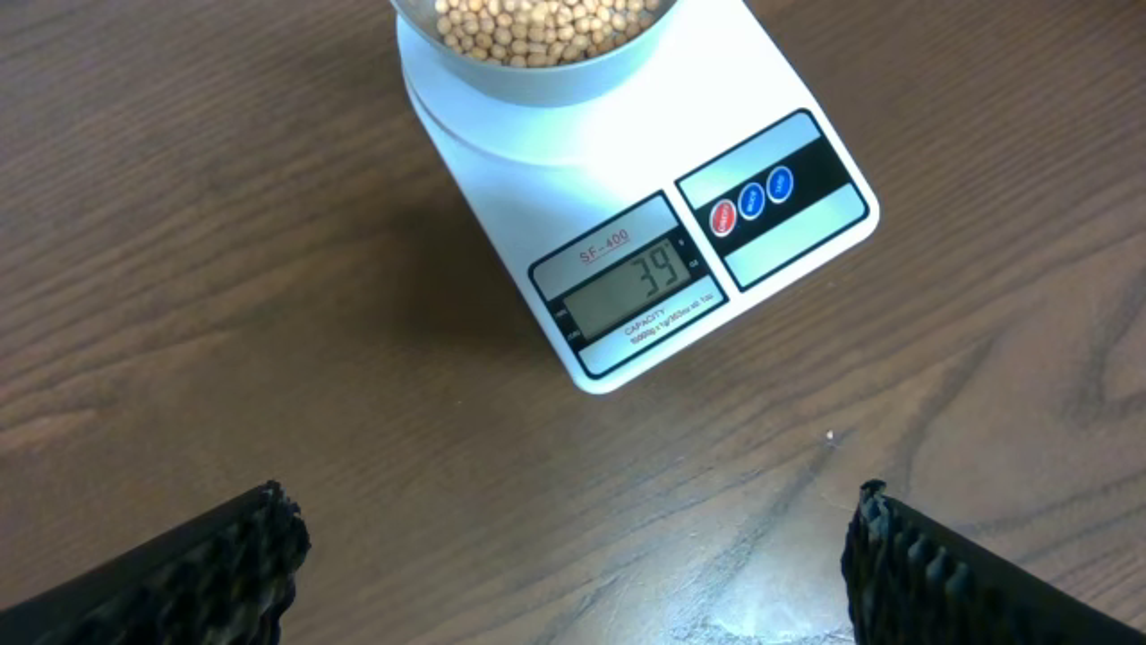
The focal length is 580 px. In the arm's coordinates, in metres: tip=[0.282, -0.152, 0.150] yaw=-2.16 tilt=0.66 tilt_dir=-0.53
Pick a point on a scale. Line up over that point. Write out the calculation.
Scale: pixel (718, 251)
Spot straight below the gripper: (590, 476)
Offset right in the image ≈ 0.054 m
Offset up in the image ≈ 0.094 m
Image right, in the arm's axes = (cos(yaw), sin(yaw)) = (cos(-2.16), sin(-2.16)) = (-0.556, -0.831)
Image up, in the arm's axes = (-sin(yaw), cos(yaw)) = (0.831, -0.556)
Move = offset right · image right + offset up · image up = 0.054 · (-0.556, -0.831) + 0.094 · (0.831, -0.556) = (0.048, -0.097) m
Target = tip + move = (0.282, -0.152) + (0.048, -0.097) = (0.330, -0.249) m
Distance to move = √(0.048² + (-0.097)²) = 0.108 m
Already lined up (within 0.02 m)? 0.108 ≥ 0.02, so no
